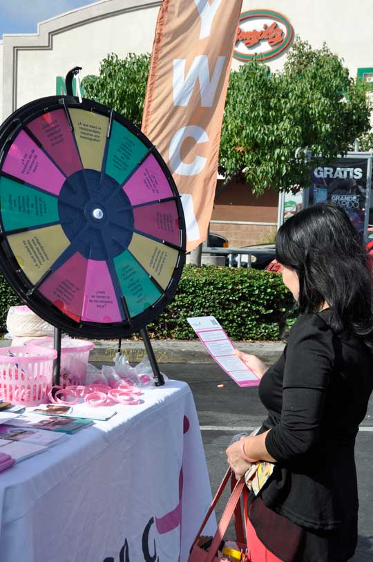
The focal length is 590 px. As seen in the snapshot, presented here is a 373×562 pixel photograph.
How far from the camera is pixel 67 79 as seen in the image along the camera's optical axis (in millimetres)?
2410

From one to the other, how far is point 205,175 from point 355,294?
2.96 meters

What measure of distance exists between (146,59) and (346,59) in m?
15.4

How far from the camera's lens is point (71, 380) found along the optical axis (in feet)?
7.39

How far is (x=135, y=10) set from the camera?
26109mm

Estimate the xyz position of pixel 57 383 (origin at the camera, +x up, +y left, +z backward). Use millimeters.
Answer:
(-377, 472, -2146)

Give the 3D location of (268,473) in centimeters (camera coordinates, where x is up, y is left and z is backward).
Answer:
(-54, -23, -166)

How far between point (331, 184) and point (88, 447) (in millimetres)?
14619

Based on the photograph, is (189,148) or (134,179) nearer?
(134,179)

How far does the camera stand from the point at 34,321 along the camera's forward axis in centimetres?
276

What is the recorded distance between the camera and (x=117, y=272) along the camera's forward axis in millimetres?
2275

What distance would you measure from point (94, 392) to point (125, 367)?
0.28 m

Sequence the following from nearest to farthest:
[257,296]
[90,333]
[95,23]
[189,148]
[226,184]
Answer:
[90,333] → [189,148] → [257,296] → [226,184] → [95,23]

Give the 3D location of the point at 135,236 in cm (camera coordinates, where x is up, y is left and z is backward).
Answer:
(18, 21, -239)

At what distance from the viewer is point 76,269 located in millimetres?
2109

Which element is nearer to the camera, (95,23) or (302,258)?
(302,258)

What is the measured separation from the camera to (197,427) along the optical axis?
2.61 m

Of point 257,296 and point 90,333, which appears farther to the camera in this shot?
point 257,296

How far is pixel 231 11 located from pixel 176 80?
0.71 metres

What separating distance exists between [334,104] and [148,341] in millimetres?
11304

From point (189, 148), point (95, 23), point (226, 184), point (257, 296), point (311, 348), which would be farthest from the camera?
point (95, 23)

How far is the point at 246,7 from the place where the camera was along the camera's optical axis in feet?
84.1

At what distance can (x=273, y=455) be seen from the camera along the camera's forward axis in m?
1.60
